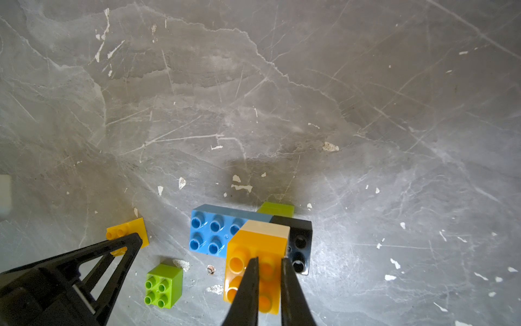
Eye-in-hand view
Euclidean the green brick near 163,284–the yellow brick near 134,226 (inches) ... 2.5
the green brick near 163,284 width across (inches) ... 1.4
